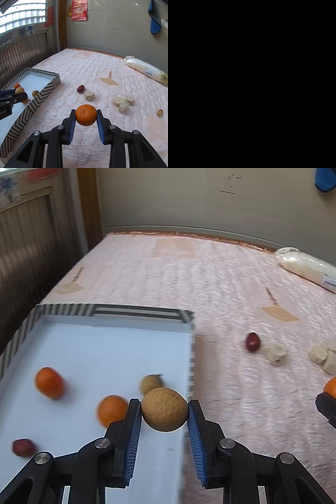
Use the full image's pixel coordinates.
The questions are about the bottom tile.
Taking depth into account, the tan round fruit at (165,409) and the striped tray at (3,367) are 0.212 m apart.
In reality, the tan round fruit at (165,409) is 0.026 m wide.
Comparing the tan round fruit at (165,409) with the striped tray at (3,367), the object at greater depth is the striped tray.
